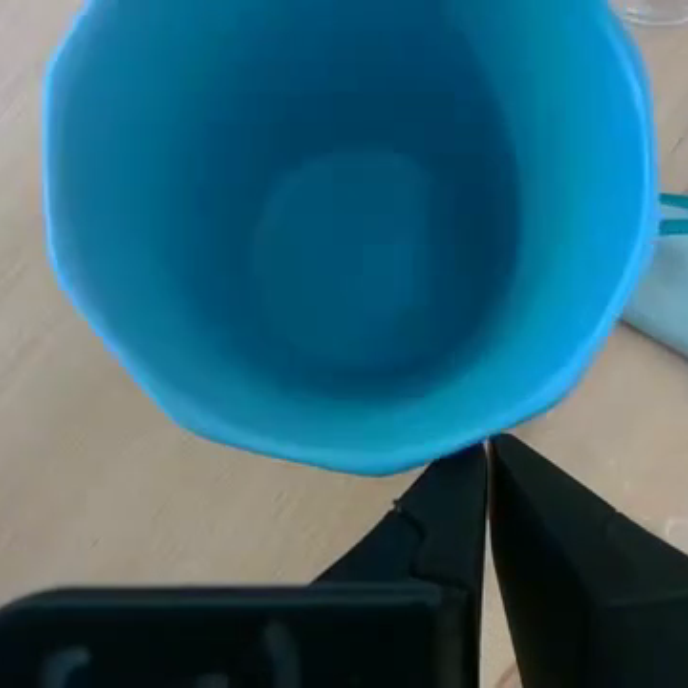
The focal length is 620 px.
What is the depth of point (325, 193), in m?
0.159
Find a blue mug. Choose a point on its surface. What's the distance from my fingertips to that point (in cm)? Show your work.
Where the fingertips would meet: pixel (486, 459), depth: about 11.0 cm
Blue mug: pixel (354, 178), depth: about 15.9 cm
Ahead = object depth - fingertip depth = 15.9 - 11.0 = 4.9 cm
Right of the fingertips: about -2.9 cm
Down from the fingertips: about -6.4 cm
Straight-line distance = sqrt(ahead^2 + right^2 + down^2) = sqrt(4.9^2 + (-2.9)^2 + (-6.4)^2) = 8.6 cm
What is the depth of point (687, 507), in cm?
24.8
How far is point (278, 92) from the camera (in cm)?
13.2
